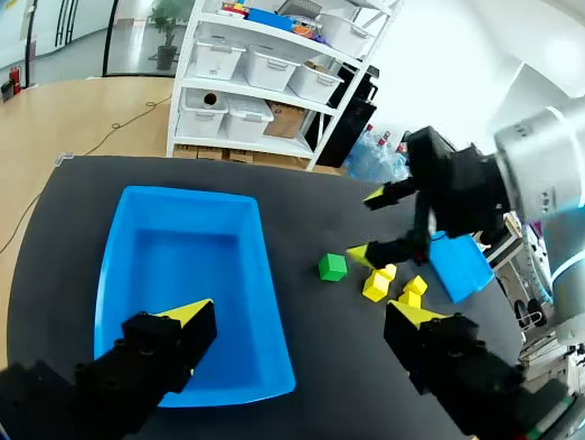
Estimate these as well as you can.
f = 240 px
need distance pixel (x=188, y=83) to pixel (x=163, y=131)
In mm, please. A rough figure will do. Use a full sentence. -> The segment joining pixel (x=188, y=83) and pixel (x=163, y=131) has a length of 610 millimetres.
In this picture, how far from the camera is pixel (x=324, y=233) (mm)? A rough figure will do. Use a full sentence. -> From where the picture was taken, pixel (x=324, y=233) is about 412 millimetres away.
How far into the scene is pixel (x=299, y=184), counting from the camera (mm)? A rough figure will do. Use a full sentence. -> The z-distance from the camera to pixel (x=299, y=184) is 477 millimetres.
How far is pixel (x=299, y=184) from pixel (x=324, y=233) (mm)? A rough figure will do. Use a full sentence. -> The direct distance between pixel (x=299, y=184) and pixel (x=324, y=233) works out to 124 millimetres.
Need depth of pixel (x=455, y=170) from the camera. In mm, please. A rough figure will do. Use a full sentence. -> In this image, the depth of pixel (x=455, y=170) is roughly 175 millimetres.
is pixel (x=188, y=83) closer than 1900 millimetres to the camera
True or false? -> True
I'd like the distance from the camera to pixel (x=163, y=131). In mm, please. A rough figure will do. Use a full sentence. -> In this image, the depth of pixel (x=163, y=131) is roughly 1524 millimetres.
